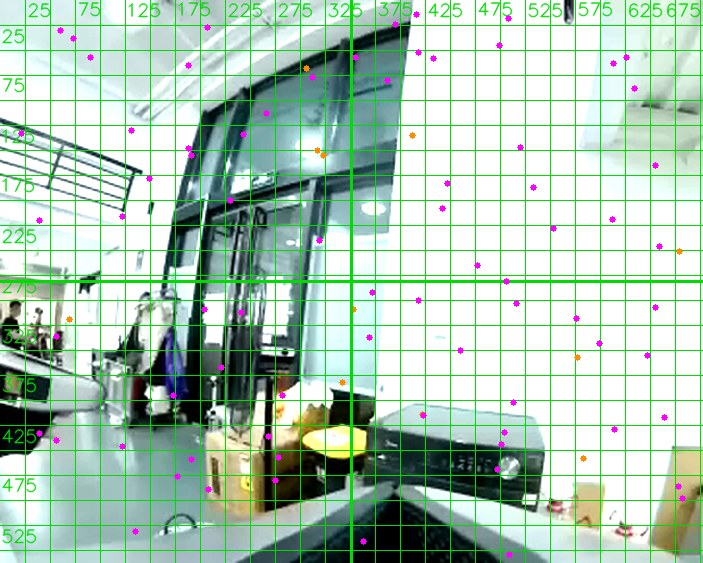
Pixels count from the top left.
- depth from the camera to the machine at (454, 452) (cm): 74
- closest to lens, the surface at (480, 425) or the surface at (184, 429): surface at (480, 425)
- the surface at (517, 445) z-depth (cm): 68
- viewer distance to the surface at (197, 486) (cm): 172
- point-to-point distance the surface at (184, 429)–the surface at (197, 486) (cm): 141
